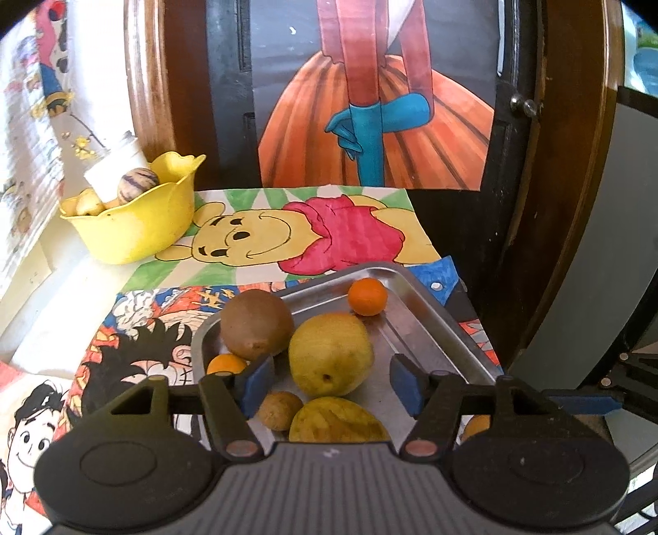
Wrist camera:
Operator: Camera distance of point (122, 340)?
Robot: Looks like 24.2 cm.
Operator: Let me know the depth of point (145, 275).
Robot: Depth: 32.0 cm.
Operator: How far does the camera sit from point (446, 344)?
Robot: Estimated at 22.2 cm.
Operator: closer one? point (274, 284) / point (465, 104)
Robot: The closer one is point (274, 284).
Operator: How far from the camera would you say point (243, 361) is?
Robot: I'd estimate 20.4 cm.
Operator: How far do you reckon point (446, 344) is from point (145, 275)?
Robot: Around 33.4 cm.
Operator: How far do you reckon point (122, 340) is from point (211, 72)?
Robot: My estimate is 59.6 cm.
